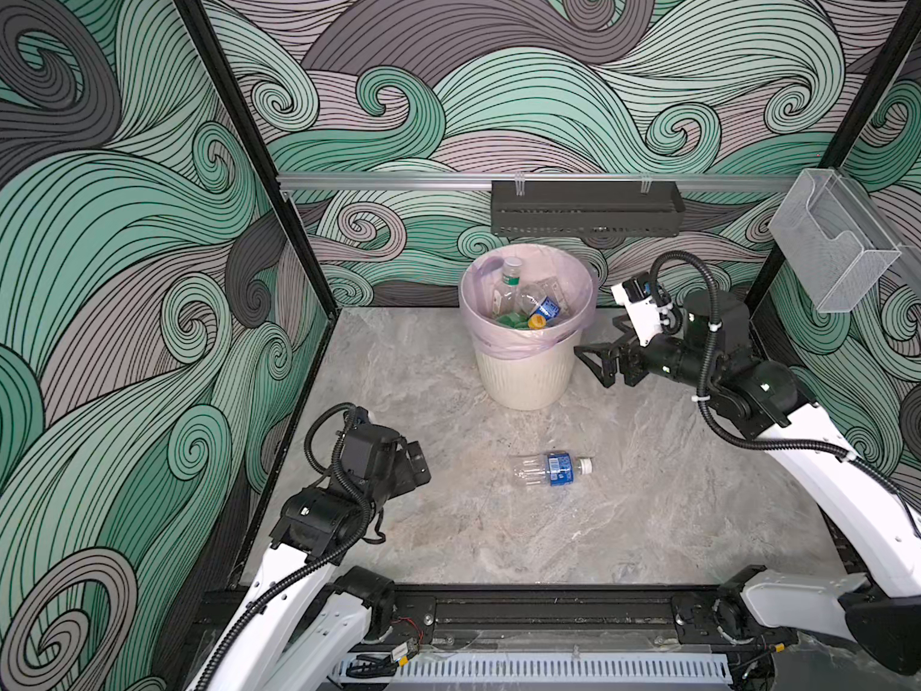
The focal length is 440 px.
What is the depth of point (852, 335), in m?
0.898
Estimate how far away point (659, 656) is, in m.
0.719
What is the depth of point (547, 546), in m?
0.834
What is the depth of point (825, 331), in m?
0.972
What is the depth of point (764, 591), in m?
0.621
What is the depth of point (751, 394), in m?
0.470
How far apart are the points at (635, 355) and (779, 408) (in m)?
0.182
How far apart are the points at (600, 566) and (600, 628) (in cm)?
9.8
